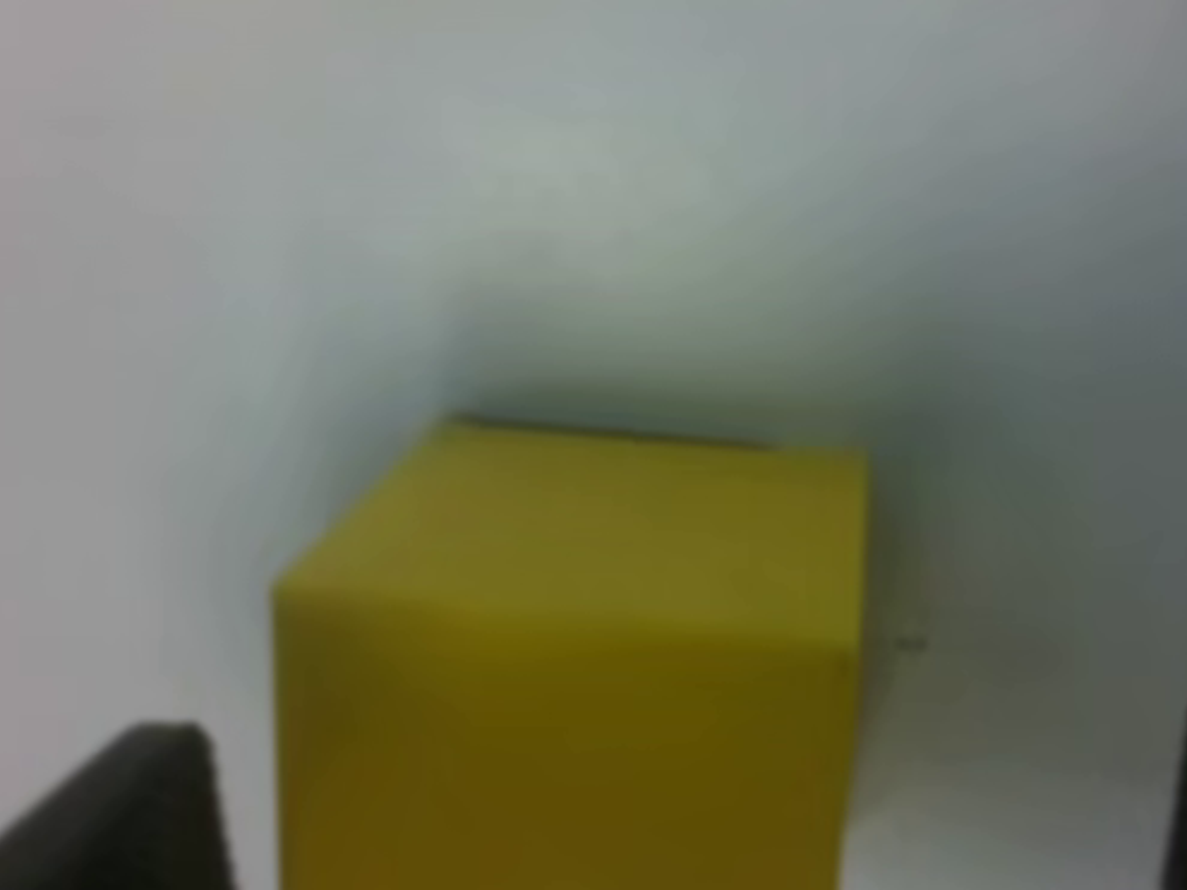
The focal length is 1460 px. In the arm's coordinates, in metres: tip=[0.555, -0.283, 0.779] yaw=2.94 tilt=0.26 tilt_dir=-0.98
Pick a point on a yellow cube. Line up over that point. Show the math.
Yellow cube: at (588, 699)
Spot straight below the gripper: (668, 773)
Error right in the picture: about -0.002 m
Error up in the picture: about 0.016 m
Picture right, in the arm's axes = (cos(yaw), sin(yaw)) = (cos(2.94), sin(2.94)) = (-0.980, 0.200)
Picture up, in the arm's axes = (-sin(yaw), cos(yaw)) = (-0.200, -0.980)
Move = error right * picture right + error up * picture up = -0.002 * (-0.980, 0.200) + 0.016 * (-0.200, -0.980) = (-0.001, -0.016) m
New position = tip + move = (0.555, -0.283) + (-0.001, -0.016) = (0.554, -0.299) m
Distance to move = sqrt((-0.001)^2 + (-0.016)^2) = 0.016 m
Already lined up (within 0.02 m)? 0.016 < 0.02, so yes
